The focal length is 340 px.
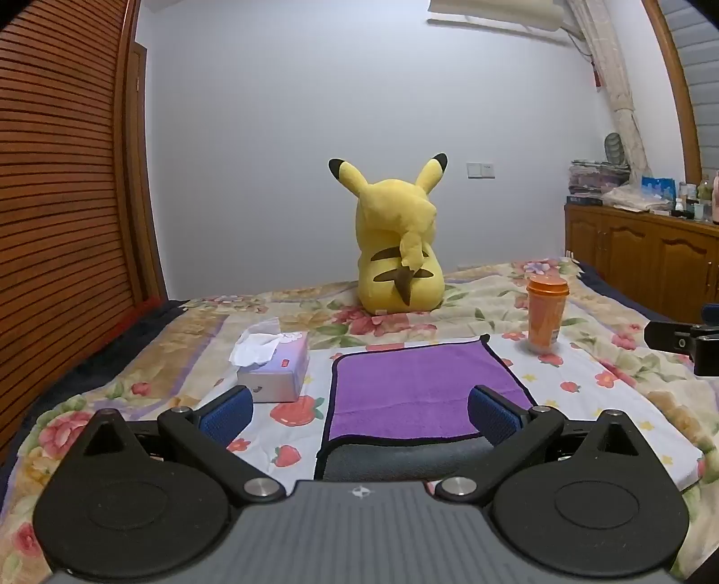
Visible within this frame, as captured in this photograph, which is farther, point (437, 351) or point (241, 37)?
point (241, 37)

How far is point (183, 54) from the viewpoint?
1.390m

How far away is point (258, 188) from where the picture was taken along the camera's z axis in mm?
1727

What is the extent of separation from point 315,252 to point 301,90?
961 mm

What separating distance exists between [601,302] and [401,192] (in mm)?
676

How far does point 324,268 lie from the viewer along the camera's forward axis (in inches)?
74.52

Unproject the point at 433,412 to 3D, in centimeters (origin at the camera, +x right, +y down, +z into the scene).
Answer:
(9.6, 13.8, 43.9)

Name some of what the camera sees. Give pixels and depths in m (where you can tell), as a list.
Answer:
- purple towel (414, 387): 0.503 m
- yellow plush toy (398, 252): 0.853 m
- wooden cabinet (643, 261): 1.171 m
- tissue box (277, 369): 0.484 m
- orange cup (546, 315): 0.536 m
- wooden wardrobe (59, 180)

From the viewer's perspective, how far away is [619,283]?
138.7 cm

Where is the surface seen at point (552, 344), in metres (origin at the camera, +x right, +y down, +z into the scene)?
(0.356, 0.061, 0.555)

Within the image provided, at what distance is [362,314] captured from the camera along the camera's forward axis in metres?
0.923

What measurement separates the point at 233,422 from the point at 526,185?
6.940 ft

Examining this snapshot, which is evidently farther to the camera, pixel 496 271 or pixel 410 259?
pixel 496 271

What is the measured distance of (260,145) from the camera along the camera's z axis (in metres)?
1.647

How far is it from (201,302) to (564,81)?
2.447 m

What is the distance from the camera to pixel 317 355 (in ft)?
2.154

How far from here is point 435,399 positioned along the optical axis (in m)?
0.464

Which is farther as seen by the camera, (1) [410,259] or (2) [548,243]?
(2) [548,243]
